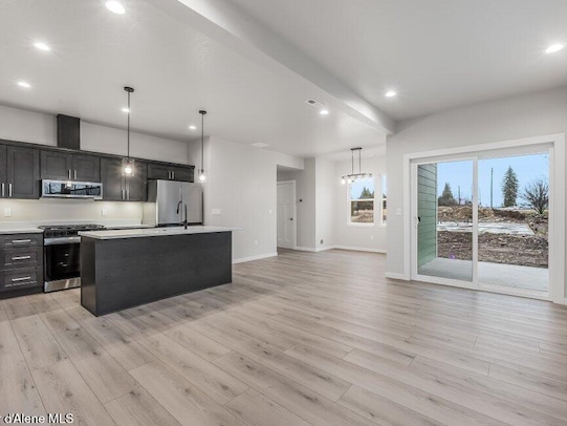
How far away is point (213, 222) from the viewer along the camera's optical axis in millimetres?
6299

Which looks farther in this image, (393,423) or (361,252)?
(361,252)

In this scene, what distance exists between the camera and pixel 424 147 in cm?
470

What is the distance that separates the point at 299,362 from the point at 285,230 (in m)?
7.16

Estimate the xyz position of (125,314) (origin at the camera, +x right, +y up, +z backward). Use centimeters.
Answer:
(-186, -120, -345)

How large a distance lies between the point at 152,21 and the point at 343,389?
130 inches

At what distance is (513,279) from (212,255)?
4.94m

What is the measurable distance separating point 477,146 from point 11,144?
695cm

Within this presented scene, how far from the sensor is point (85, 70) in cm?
344

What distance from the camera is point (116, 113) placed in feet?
16.0

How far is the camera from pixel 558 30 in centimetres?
246

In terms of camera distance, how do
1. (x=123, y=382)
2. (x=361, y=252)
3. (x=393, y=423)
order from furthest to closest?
(x=361, y=252) → (x=123, y=382) → (x=393, y=423)

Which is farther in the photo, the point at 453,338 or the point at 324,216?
the point at 324,216

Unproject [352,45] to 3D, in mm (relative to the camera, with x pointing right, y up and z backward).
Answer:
(706, 1679, -2825)

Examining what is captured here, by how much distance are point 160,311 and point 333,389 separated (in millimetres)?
2456

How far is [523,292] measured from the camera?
387cm

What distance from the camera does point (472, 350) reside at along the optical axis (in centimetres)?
239

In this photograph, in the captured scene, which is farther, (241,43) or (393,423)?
(241,43)

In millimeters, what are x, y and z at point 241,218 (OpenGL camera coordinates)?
(-982, -143, -6891)

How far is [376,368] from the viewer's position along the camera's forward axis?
7.06 feet

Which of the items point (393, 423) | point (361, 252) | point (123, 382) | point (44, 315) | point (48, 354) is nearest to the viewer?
point (393, 423)

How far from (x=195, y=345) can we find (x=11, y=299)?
11.0ft

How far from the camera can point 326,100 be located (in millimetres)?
3575
